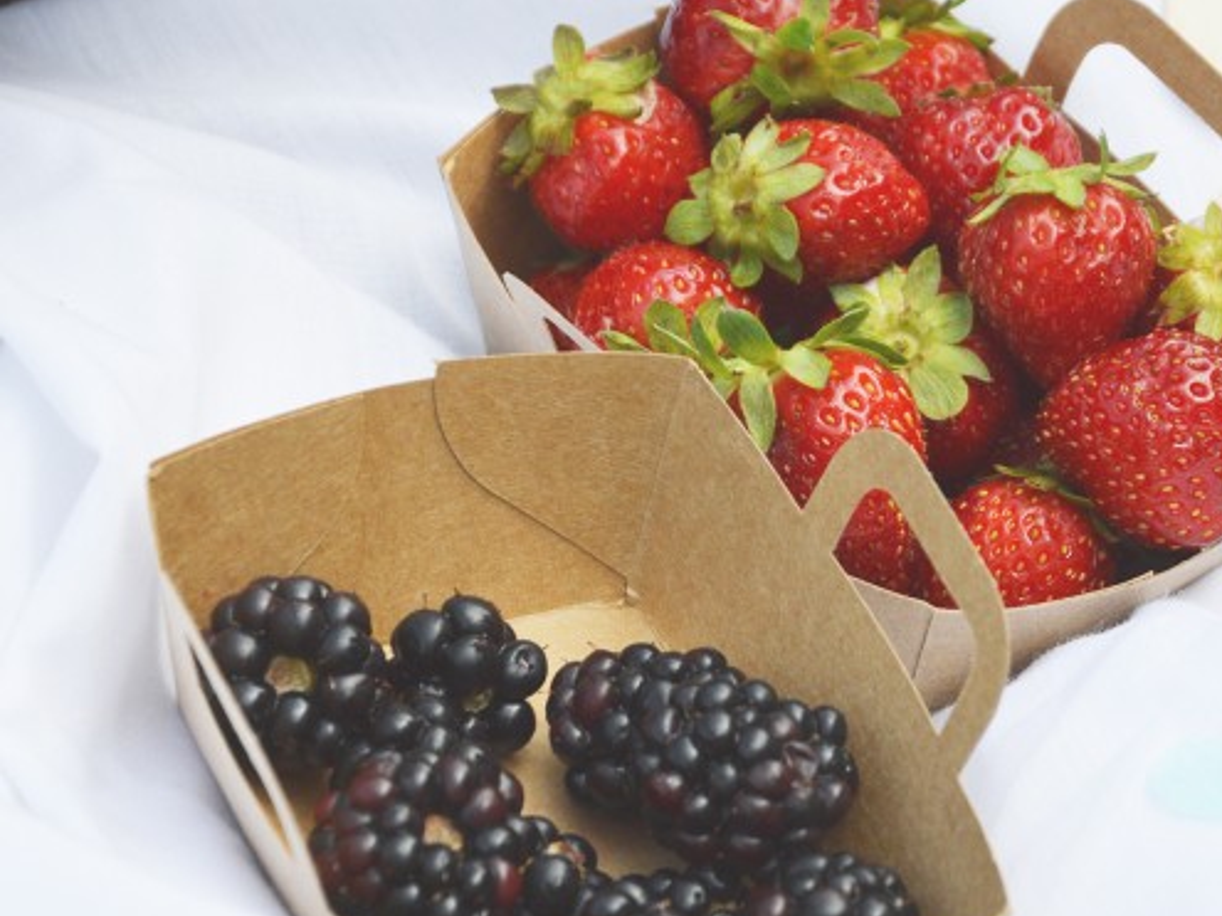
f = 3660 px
Q1. So how far is the strawberry at column 808, row 416 from the spot at pixel column 709, row 38?
[A] 2.2 inches
[B] 3.6 inches
A1. [A]

Q2. So how far is the cardboard berry punnet at column 1055, row 70 from the blackberry at column 702, row 754?
[A] 1.2 inches
[B] 3.2 inches
[C] 1.9 inches
[D] 5.2 inches
A2. [D]

Q3. So how far is the spot at pixel column 245, row 13 from the spot at pixel column 203, row 546?
[A] 8.4 inches
[B] 15.0 inches
[C] 4.7 inches
A3. [C]

Q4. Camera distance of the strawberry at column 808, row 416?
[A] 16.7 inches
[B] 3.9 inches
[C] 8.1 inches
A4. [A]

Q5. What's farther from the viewpoint: the blackberry at column 702, row 754 or the cardboard berry punnet at column 1055, row 70?
[A] the blackberry
[B] the cardboard berry punnet
A5. [B]

Q6. Is it the case that the spot at pixel column 203, row 546 lies farther from the camera than the spot at pixel column 245, row 13?
[A] No
[B] Yes
A6. [A]

Q7. How far does the camera sit from the spot at pixel column 1159, row 853?
[A] 16.3 inches
[B] 8.3 inches
A7. [A]

